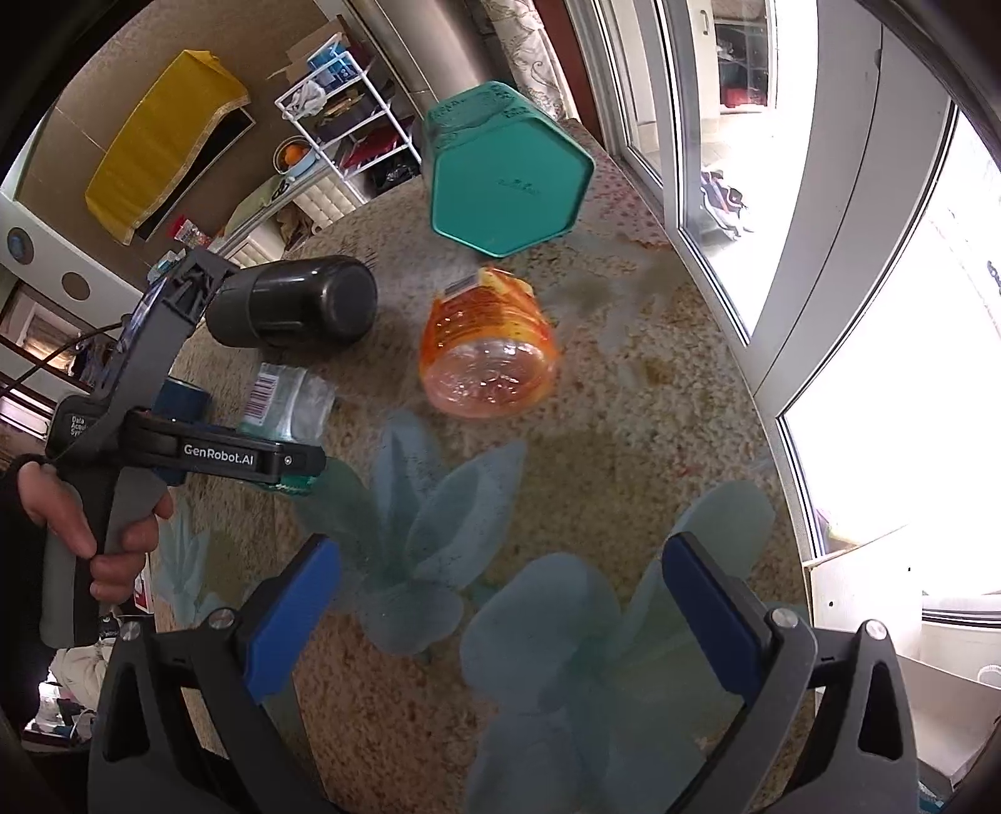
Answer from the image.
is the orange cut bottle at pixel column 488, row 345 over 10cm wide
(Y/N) N
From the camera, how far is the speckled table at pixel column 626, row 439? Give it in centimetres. Depth: 18.9cm.
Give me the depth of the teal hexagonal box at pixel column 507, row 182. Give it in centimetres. I'd estimate 19.5cm.
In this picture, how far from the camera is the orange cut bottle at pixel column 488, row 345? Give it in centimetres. About 16.1cm from the camera.
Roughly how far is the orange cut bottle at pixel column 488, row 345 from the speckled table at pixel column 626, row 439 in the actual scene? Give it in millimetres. Straight line: 85mm.
